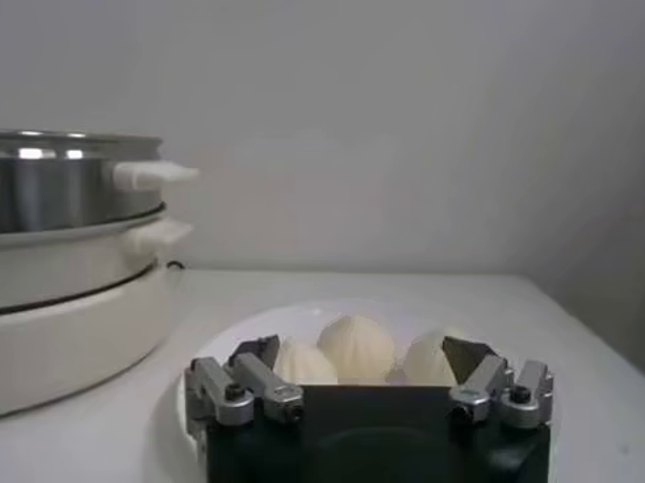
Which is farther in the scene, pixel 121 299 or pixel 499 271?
pixel 499 271

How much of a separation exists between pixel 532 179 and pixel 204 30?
55.7 cm

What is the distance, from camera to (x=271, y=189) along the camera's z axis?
694 mm

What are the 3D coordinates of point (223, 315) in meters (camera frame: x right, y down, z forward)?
(-0.126, 0.096, 0.561)

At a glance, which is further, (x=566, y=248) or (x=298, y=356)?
(x=566, y=248)

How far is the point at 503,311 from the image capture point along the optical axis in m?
0.582

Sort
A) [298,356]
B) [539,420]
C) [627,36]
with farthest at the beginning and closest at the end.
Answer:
1. [627,36]
2. [298,356]
3. [539,420]

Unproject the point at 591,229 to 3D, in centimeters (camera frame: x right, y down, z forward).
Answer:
(44.9, -2.1, 69.3)

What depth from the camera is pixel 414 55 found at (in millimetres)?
632

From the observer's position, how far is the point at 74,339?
14.33 inches

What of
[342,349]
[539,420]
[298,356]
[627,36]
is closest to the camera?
[539,420]

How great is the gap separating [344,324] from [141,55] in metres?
0.548

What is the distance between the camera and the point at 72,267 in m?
0.356

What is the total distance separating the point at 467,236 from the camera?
69.8 centimetres

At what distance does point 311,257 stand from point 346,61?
310 mm

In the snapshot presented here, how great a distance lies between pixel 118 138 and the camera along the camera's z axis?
371 millimetres

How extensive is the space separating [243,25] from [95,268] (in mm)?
443

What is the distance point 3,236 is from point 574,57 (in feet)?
2.403

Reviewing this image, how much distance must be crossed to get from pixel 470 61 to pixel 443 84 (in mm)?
52

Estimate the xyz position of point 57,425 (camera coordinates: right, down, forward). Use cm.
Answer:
(-21.1, 14.7, 34.9)

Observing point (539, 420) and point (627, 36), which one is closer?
point (539, 420)

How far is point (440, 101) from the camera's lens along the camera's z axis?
25.48 inches

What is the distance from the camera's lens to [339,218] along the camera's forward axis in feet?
2.292
